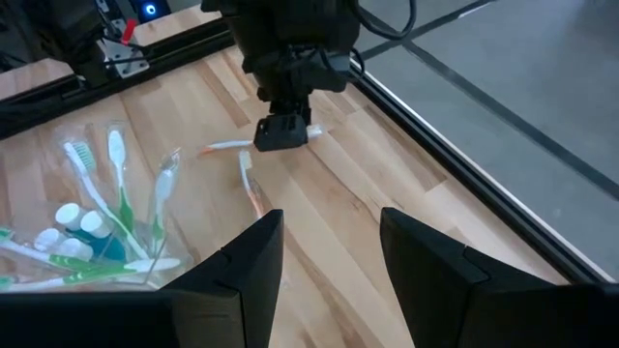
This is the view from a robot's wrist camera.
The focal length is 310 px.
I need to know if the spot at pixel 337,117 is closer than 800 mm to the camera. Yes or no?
yes
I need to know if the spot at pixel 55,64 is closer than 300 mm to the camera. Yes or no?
no
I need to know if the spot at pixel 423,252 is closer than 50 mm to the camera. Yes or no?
no
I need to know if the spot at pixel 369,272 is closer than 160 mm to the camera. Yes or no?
no
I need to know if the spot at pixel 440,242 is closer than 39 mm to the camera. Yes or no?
no
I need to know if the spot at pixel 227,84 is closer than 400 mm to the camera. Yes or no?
no
